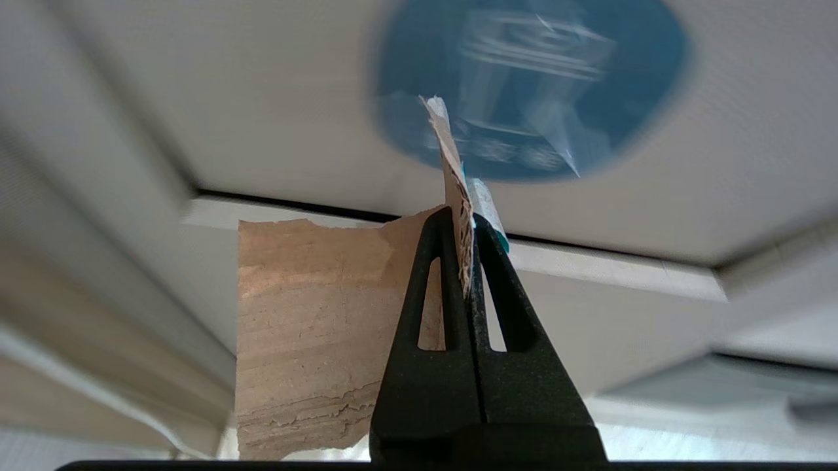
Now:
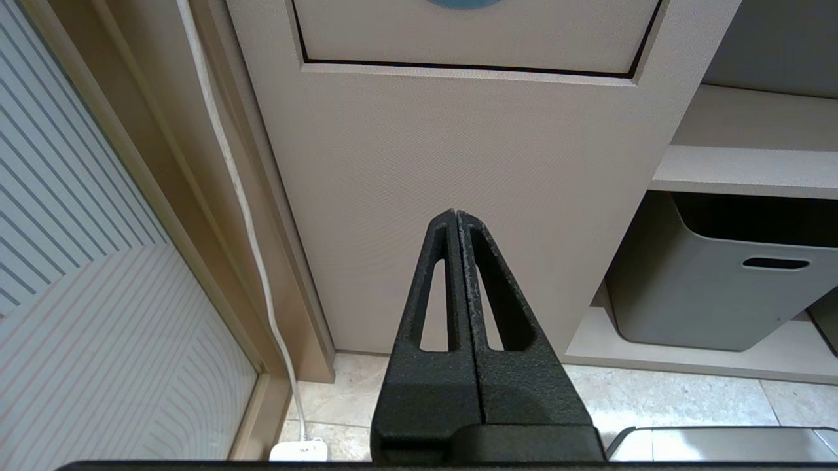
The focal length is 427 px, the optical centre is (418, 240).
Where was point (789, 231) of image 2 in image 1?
hidden
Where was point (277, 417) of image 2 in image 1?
out of view
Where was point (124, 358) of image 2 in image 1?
out of view
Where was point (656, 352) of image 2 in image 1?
[622, 410]
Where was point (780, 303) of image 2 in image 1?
[762, 391]
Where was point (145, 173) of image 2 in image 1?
out of view
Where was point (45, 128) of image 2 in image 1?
out of view
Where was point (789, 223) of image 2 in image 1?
hidden
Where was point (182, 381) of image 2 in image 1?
out of view
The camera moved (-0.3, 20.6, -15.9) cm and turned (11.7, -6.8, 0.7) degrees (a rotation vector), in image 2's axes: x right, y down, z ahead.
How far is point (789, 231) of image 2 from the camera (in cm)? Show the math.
Match in image 1: hidden, so can't triangulate
Depth ~ 67.2 cm
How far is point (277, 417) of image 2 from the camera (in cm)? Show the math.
Match in image 1: out of view, so can't triangulate
Depth ~ 79.1 cm
